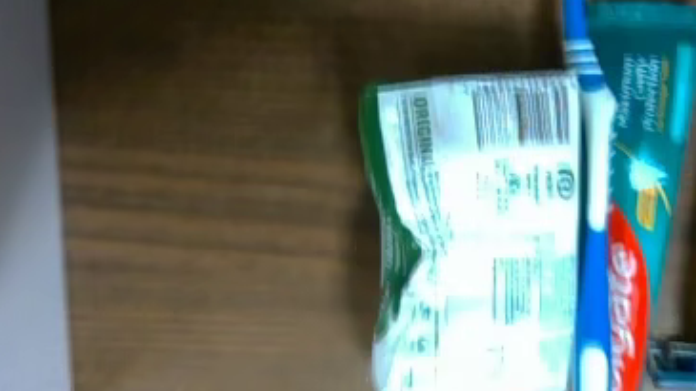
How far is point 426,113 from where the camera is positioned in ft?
0.486

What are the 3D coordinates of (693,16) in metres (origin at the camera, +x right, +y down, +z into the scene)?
(0.098, -0.051, 0.168)

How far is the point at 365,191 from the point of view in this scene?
7.31 inches

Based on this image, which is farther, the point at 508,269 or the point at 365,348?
the point at 365,348

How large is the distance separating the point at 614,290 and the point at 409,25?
0.312 feet

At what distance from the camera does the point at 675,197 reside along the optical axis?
0.545 feet

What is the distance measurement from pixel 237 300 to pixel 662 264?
0.411ft

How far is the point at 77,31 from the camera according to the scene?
190mm

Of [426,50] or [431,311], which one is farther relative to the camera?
[426,50]

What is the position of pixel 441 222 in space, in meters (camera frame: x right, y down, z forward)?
(0.024, 0.007, 0.154)

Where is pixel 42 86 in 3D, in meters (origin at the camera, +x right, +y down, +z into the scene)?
(-0.086, -0.030, 0.186)

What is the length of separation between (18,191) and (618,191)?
0.161 metres

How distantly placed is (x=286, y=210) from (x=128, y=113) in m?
0.054

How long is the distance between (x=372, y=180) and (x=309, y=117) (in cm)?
3.8

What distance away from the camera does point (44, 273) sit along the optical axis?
0.184 meters

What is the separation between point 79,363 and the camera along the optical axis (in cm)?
19.7

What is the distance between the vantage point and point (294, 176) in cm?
18.7

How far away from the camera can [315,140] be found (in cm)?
18.6

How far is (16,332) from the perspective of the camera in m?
0.169

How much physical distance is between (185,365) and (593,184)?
13.2 centimetres
